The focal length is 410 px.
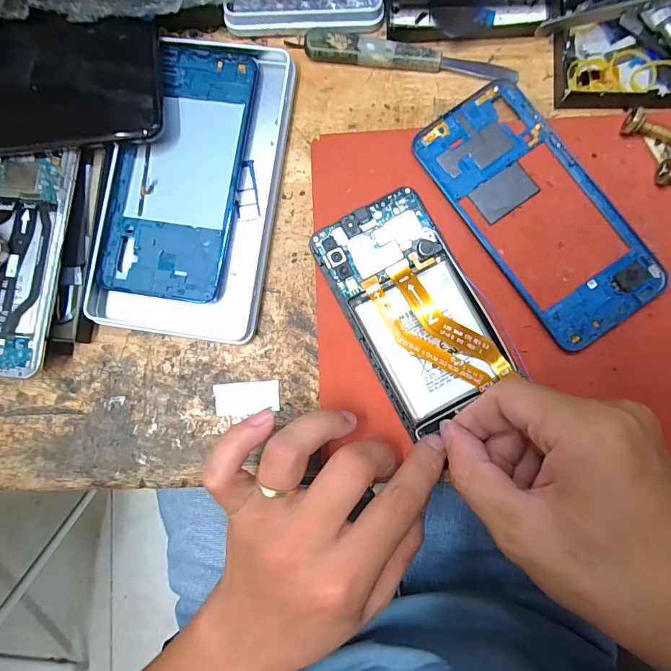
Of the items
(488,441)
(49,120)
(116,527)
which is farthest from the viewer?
(116,527)

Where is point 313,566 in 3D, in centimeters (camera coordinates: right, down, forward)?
(-1.0, 10.1, 18.1)

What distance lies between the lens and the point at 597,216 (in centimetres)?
24.2

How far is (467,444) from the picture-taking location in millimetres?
204

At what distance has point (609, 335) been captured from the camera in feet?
0.778

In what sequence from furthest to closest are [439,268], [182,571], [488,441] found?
[182,571], [439,268], [488,441]

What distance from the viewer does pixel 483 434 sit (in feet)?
0.696

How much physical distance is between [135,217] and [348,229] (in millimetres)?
131

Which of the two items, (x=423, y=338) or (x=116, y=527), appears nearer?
(x=423, y=338)

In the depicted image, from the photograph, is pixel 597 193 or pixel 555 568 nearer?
pixel 555 568

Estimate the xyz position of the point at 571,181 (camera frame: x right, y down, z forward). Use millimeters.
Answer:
(140, -91, 244)

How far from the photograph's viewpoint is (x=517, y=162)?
24.7cm

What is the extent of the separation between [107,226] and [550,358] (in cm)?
27.3

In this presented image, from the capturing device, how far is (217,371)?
0.824ft

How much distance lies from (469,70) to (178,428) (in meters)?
0.286

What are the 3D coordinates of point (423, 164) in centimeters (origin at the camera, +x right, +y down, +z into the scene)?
(5.3, -10.3, 24.8)

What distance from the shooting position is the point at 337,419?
0.207 m

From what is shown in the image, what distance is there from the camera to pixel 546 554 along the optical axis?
165 mm

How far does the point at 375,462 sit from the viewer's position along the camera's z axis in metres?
0.195

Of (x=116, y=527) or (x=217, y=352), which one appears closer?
(x=217, y=352)

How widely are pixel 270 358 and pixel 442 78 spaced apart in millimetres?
206

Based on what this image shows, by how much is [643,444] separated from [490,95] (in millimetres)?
209

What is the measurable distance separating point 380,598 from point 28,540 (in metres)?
1.056
